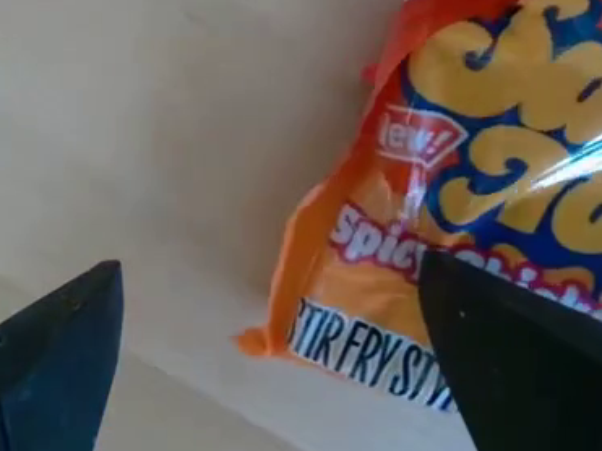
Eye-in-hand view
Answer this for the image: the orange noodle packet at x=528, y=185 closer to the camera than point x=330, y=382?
yes
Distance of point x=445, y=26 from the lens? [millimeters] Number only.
102
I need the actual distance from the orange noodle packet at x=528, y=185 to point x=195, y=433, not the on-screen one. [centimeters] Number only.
9.9
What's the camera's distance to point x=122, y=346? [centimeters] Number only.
13.2
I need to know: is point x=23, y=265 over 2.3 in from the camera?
yes
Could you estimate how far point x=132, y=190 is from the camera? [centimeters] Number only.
12.7
